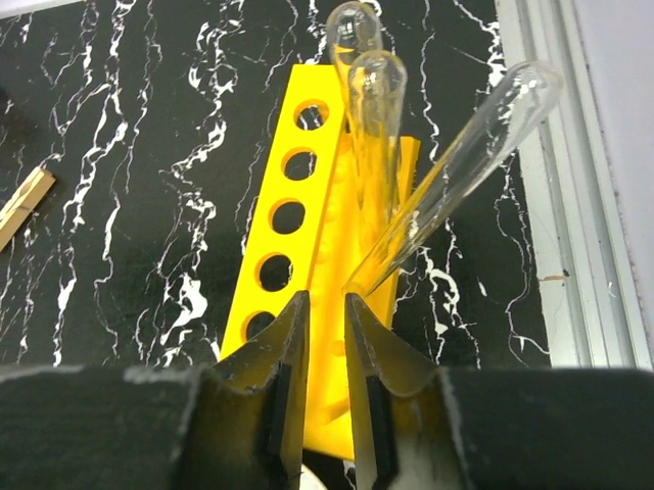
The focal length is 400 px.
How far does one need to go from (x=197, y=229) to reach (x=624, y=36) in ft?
1.21

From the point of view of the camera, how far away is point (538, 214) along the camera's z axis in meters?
0.30

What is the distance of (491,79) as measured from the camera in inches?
12.45

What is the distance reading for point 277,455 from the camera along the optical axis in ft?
0.20

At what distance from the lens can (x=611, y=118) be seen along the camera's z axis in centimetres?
32.8

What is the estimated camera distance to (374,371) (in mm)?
77

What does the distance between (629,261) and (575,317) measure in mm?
80

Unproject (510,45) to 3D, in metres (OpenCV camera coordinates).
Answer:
(0.151, -0.172, 0.334)

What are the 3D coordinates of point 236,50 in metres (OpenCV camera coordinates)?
(-0.091, -0.192, 0.384)

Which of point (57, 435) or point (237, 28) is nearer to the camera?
point (57, 435)

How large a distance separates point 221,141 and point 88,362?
0.714 ft

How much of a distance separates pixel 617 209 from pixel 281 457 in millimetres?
353

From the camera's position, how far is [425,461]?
3.5 centimetres

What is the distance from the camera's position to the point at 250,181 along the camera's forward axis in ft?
1.11

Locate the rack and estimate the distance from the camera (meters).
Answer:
(318,218), 0.215 meters

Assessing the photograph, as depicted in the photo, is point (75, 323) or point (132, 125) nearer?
point (75, 323)

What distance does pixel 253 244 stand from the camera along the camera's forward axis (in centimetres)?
21.9
